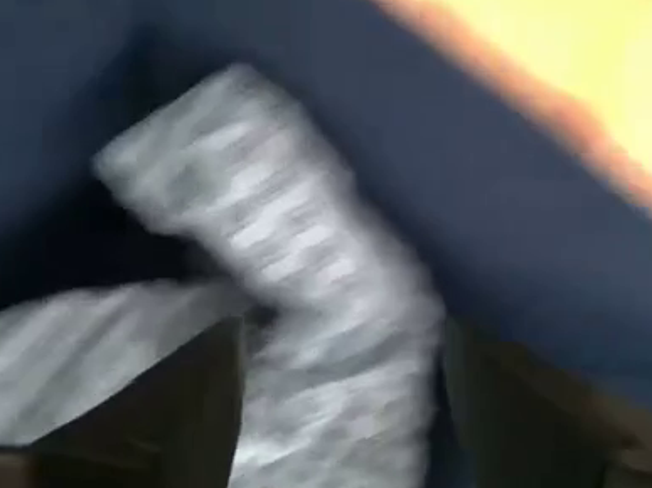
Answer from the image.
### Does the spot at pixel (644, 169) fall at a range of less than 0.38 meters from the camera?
No

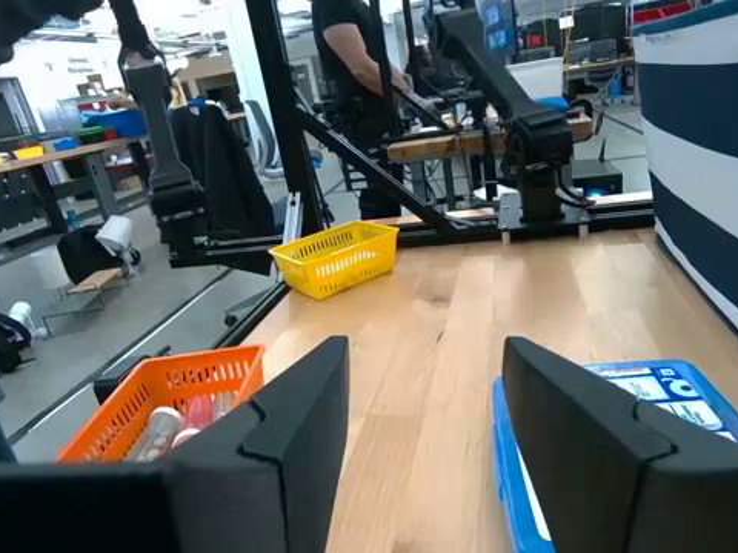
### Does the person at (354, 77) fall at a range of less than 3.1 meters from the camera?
Yes

